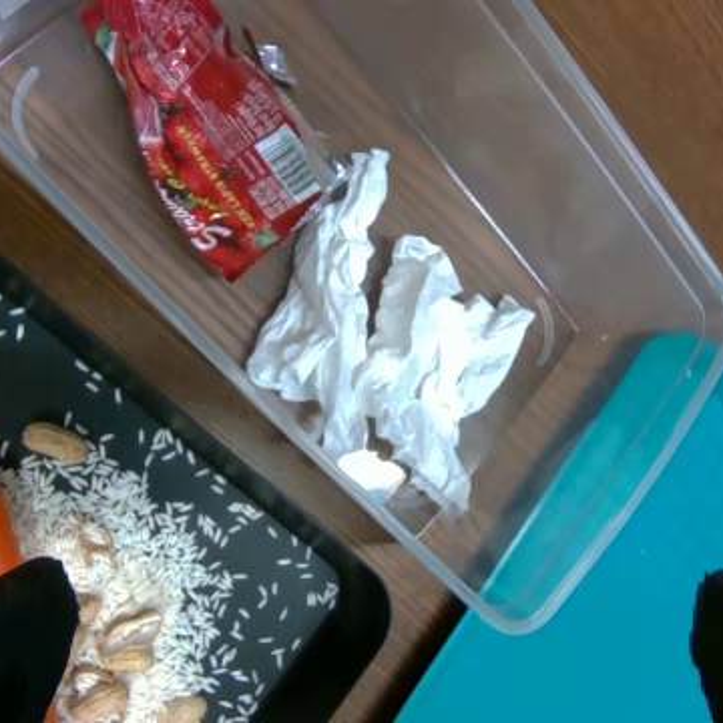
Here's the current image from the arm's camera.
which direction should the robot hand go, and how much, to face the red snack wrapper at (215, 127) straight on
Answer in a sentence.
For the TCP to aim directly at the red snack wrapper at (215, 127), the required in-plane correction is 7.3 centimeters to the left and 4.0 centimeters up.

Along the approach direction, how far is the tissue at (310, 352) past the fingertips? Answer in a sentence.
The forward distance from the fingertips along the gripper's pointing direction to the tissue at (310, 352) is 19.8 centimeters.

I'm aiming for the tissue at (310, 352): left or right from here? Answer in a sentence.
With respect to the fingers, the tissue at (310, 352) is located on the left.

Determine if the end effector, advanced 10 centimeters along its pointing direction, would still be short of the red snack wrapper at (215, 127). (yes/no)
yes

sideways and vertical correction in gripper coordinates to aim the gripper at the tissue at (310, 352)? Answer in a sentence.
It's 3.4 centimeters to the left and 5.4 centimeters down in the gripper's frame.

